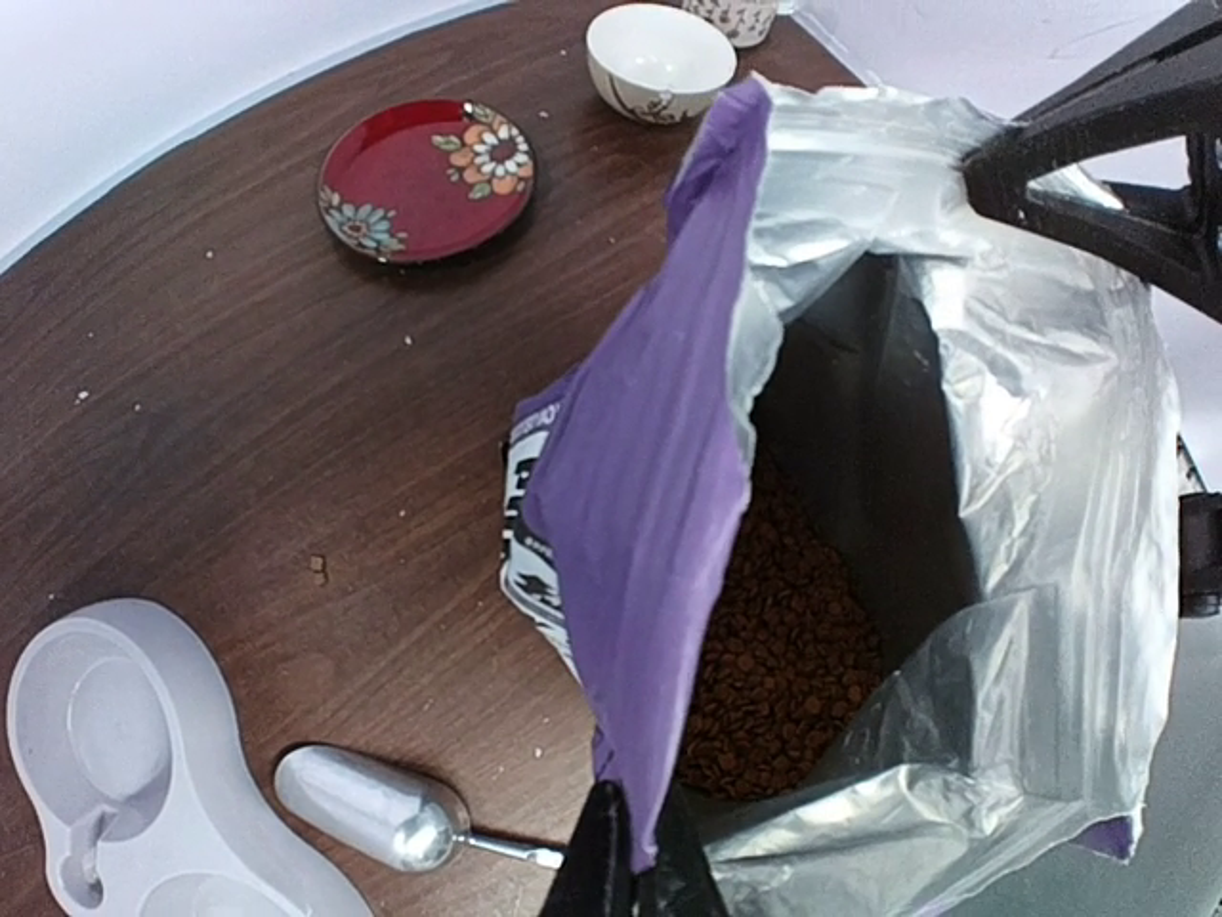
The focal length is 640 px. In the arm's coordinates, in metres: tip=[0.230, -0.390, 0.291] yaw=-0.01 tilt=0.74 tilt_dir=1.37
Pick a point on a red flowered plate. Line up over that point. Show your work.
Red flowered plate: pixel (426, 180)
Going straight down, the gripper lands at: (550, 707)
Error right in the picture ≈ -0.111 m
Error up in the picture ≈ 0.350 m
Picture right, in the arm's axes = (cos(yaw), sin(yaw)) = (cos(-0.01), sin(-0.01)) = (1.000, -0.010)
Picture up, in the arm's axes = (-sin(yaw), cos(yaw)) = (0.010, 1.000)
Move = error right * picture right + error up * picture up = -0.111 * (1.000, -0.010) + 0.350 * (0.010, 1.000) = (-0.107, 0.351) m
Target = tip + move = (0.230, -0.390) + (-0.107, 0.351) = (0.123, -0.039) m
Length of the move = sqrt((-0.107)^2 + 0.351^2) = 0.367 m
Already lined up (within 0.02 m)? 0.367 >= 0.02, so no
